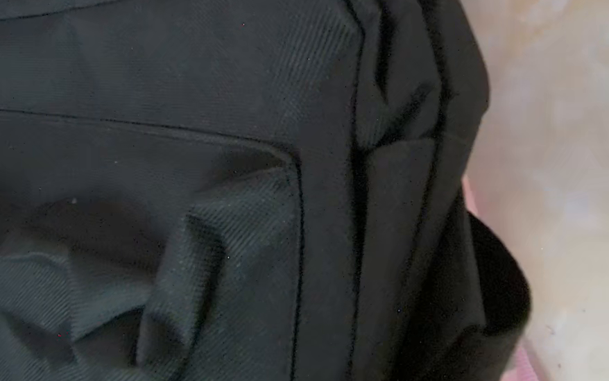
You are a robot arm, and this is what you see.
(1) Which is further off, the surface at column 207, row 12 or the surface at column 86, row 249?
Solution: The surface at column 86, row 249.
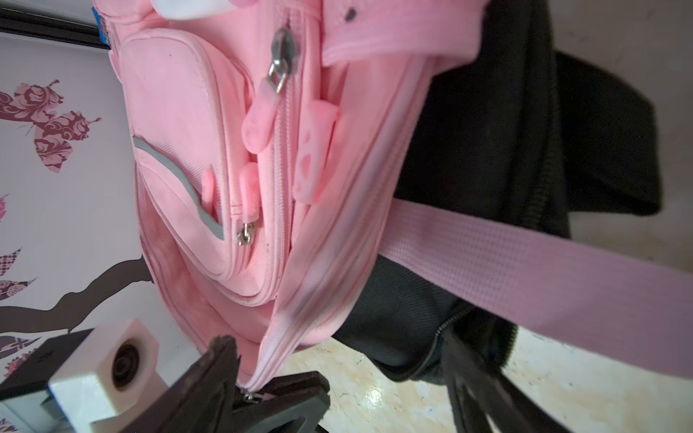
(2) Which is further off, the surface at column 139, row 328 or the surface at column 127, row 230?
Solution: The surface at column 127, row 230.
